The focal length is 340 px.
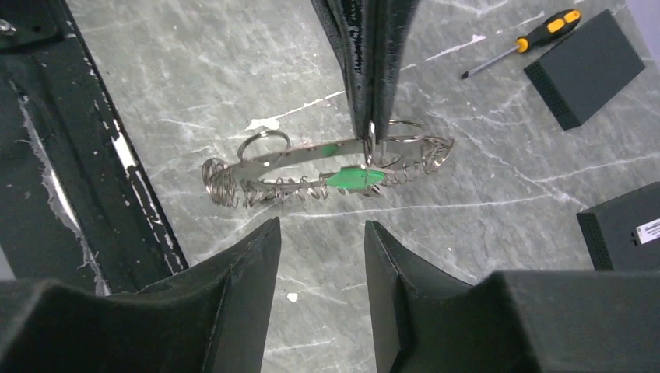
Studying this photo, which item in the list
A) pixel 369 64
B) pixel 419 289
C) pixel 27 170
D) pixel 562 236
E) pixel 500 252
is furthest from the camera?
pixel 562 236

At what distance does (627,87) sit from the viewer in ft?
1.603

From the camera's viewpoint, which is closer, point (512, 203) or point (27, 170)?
point (27, 170)

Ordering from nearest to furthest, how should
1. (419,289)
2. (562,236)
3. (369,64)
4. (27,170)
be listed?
1. (419,289)
2. (369,64)
3. (27,170)
4. (562,236)

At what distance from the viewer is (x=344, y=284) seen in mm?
346

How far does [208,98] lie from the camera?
1.109 ft

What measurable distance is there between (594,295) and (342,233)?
0.324 metres

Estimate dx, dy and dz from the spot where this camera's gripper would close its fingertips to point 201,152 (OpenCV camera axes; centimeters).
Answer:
(-12.5, -5.0, 18.0)

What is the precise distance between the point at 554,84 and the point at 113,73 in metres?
0.499

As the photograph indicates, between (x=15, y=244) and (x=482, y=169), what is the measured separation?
1.532 feet

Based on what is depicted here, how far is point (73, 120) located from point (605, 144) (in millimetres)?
634

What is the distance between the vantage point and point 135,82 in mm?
323

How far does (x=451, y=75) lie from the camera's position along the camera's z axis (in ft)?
1.358

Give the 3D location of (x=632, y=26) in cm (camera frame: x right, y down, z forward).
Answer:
(45.0, -24.2, 50.8)

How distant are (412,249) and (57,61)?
39.1 cm

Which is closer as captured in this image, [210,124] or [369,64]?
[369,64]

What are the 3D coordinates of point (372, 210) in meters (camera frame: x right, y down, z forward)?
(0.039, 0.027, 0.365)

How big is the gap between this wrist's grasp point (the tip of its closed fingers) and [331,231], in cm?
20.3

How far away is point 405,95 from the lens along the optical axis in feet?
1.293

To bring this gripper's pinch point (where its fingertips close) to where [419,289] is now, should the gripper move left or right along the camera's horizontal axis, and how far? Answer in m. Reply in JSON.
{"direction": "right", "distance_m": 0.023}

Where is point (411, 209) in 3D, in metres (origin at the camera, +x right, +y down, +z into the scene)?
(0.084, 0.027, 0.377)

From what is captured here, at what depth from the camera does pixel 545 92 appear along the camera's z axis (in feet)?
1.431

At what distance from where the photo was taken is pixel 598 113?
18.39 inches

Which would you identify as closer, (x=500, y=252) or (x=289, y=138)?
(x=289, y=138)

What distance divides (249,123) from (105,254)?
0.176m

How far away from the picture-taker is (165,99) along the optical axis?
328 mm

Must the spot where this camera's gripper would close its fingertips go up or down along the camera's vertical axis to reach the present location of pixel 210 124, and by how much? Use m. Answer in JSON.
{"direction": "up", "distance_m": 0.079}
